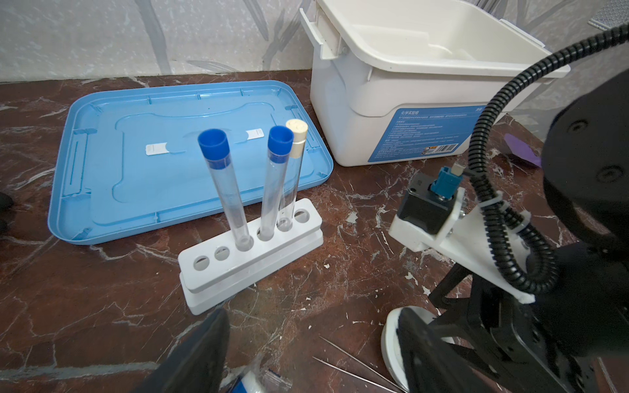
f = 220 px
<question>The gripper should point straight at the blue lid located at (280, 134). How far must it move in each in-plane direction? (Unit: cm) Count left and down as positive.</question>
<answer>1.9, -5.7</answer>
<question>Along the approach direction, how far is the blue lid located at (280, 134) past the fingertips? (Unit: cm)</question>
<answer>7.9</answer>
